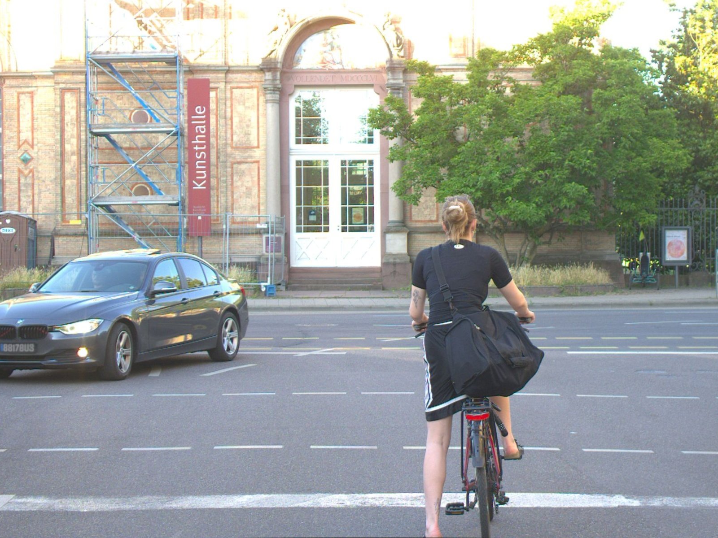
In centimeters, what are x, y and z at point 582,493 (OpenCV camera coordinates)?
(138, 137, 946)

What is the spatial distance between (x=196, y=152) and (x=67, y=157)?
15.3ft

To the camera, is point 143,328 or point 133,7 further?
point 133,7

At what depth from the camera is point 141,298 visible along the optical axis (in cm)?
1779

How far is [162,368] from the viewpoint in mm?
18869

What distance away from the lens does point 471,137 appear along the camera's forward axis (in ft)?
147

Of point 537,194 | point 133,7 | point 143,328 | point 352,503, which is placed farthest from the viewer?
point 133,7

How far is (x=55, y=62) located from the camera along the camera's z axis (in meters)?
45.5

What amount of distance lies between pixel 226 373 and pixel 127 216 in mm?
27221

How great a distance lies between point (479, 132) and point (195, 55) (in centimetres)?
849

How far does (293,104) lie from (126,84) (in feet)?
16.1

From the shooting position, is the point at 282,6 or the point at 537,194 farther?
the point at 282,6

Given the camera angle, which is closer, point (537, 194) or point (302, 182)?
point (537, 194)

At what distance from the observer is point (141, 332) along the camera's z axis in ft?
57.2

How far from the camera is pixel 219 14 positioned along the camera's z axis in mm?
44693

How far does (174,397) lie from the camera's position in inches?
605

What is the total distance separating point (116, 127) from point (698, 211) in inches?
706

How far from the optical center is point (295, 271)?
43957 mm

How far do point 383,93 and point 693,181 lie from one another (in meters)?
10.5

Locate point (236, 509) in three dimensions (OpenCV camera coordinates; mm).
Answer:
(-710, 1382, 8890)

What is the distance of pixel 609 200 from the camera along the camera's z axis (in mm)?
44596

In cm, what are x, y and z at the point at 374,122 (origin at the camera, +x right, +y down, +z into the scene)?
(47, -429, 4514)

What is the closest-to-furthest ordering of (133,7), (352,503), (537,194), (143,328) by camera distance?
(352,503) < (143,328) < (537,194) < (133,7)
